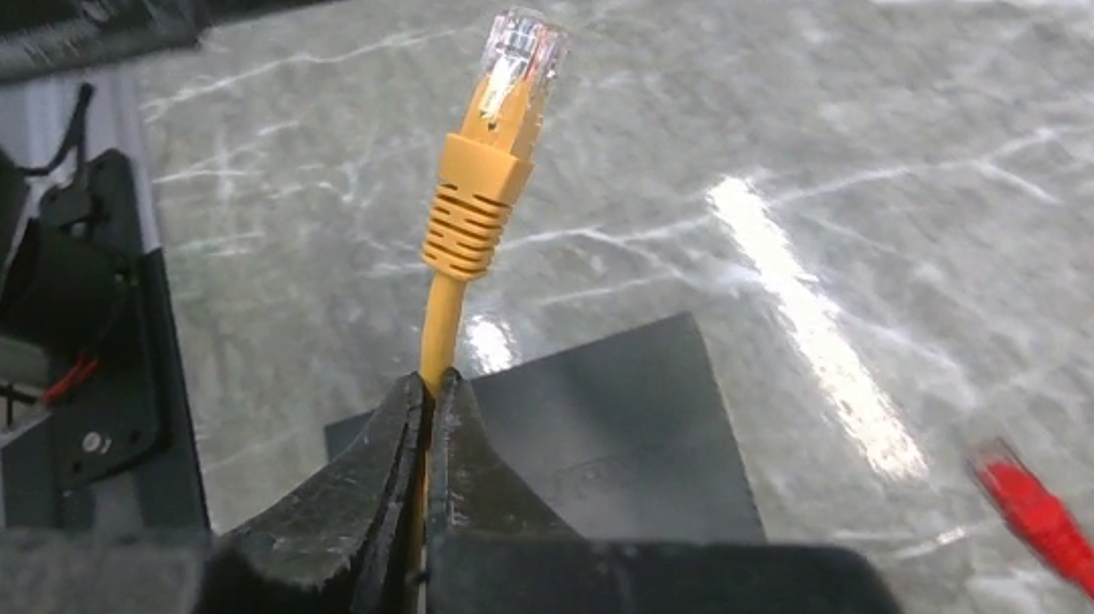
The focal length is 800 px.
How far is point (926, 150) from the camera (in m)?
0.30
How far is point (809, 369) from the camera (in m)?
0.29
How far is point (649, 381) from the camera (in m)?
0.29
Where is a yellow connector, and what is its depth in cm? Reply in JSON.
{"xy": [483, 171], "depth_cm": 12.8}
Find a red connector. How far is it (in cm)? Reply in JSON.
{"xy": [1034, 513], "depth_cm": 23.9}
